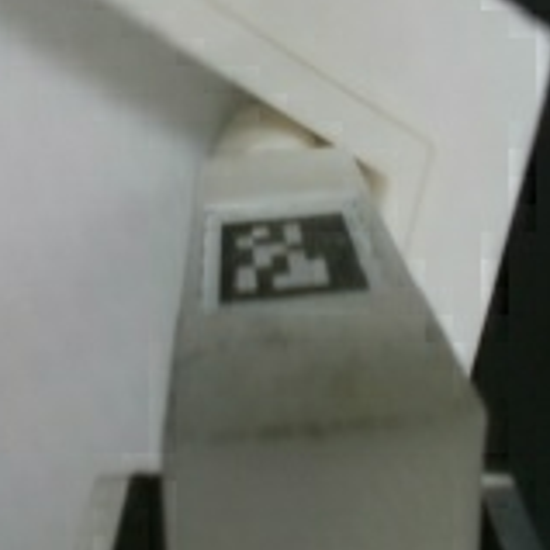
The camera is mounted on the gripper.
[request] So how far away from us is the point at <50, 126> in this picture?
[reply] 13.2 cm
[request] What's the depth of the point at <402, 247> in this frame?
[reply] 11.9 cm
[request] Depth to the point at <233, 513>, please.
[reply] 6.1 cm
